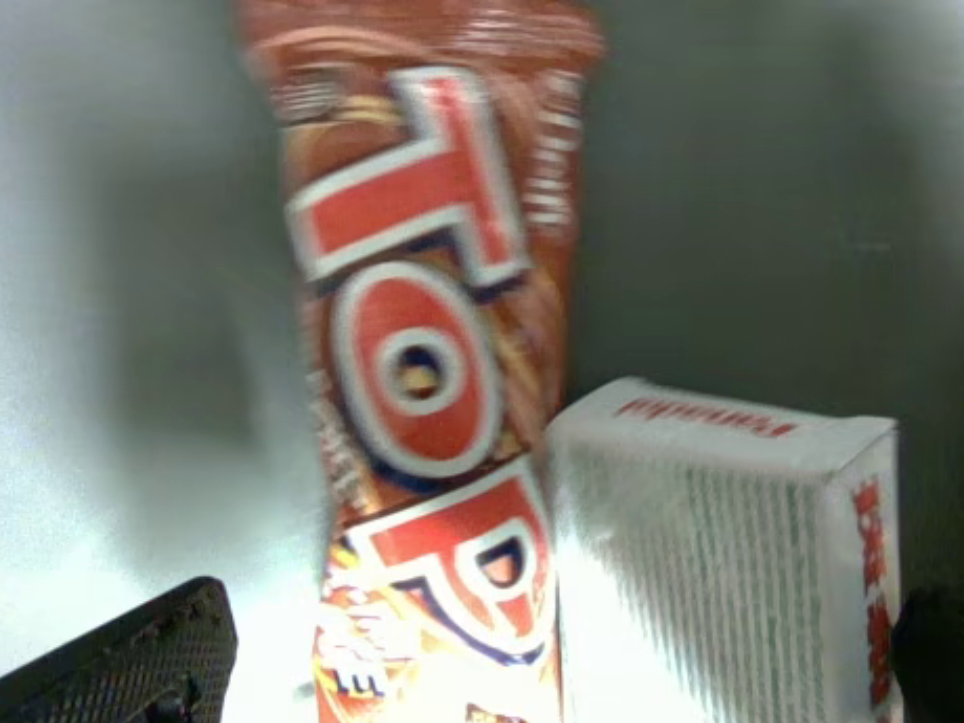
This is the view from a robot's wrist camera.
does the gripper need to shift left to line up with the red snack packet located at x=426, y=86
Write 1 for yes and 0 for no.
1

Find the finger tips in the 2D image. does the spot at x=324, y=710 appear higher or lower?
lower

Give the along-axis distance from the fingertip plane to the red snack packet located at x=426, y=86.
roughly 0.034m

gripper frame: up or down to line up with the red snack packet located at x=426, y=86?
up

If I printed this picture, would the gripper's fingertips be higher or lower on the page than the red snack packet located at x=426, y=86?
lower

